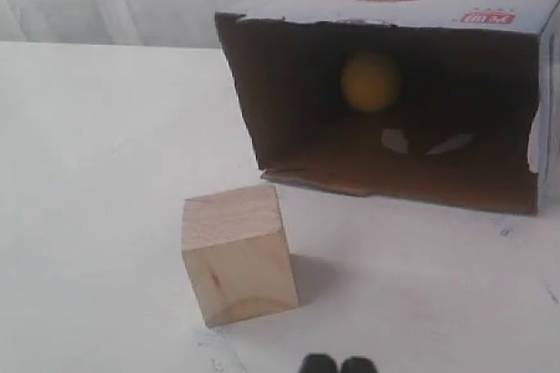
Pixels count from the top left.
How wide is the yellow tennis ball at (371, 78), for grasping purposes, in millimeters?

The yellow tennis ball at (371, 78): about 57 mm.

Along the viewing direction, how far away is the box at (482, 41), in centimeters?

Close to 38.4 cm.

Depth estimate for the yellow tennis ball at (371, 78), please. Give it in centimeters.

58.2 cm or so.

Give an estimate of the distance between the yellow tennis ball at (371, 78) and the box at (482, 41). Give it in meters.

Roughly 0.208 m.

